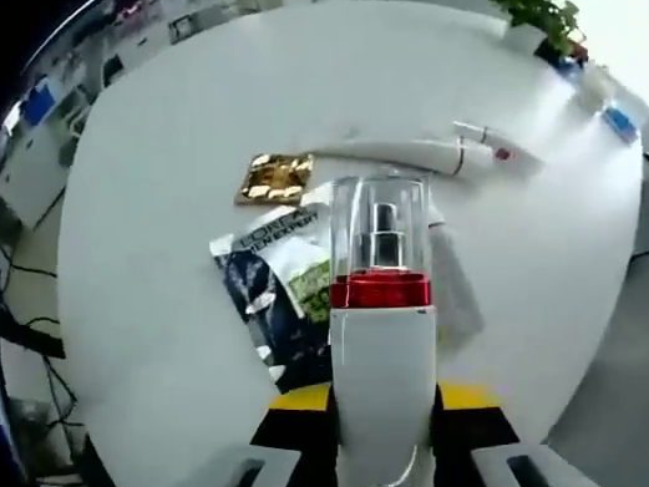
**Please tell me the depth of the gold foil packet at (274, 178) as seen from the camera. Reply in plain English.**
The depth is 24.6 centimeters.

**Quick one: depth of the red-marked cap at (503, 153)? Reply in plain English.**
Somewhere near 24.0 centimeters.

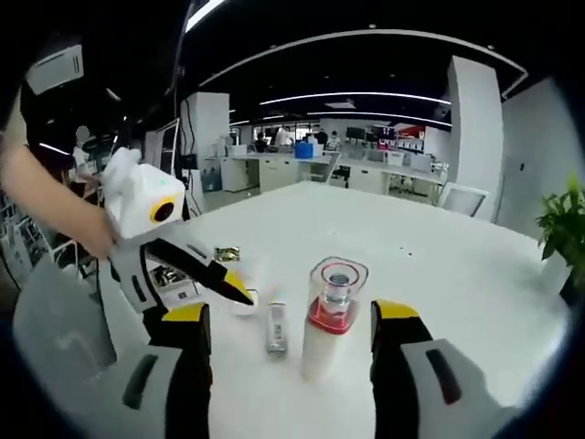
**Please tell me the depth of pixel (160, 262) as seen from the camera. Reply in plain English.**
The depth is 17.7 centimeters.

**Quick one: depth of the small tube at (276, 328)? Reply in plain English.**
Somewhere near 22.9 centimeters.

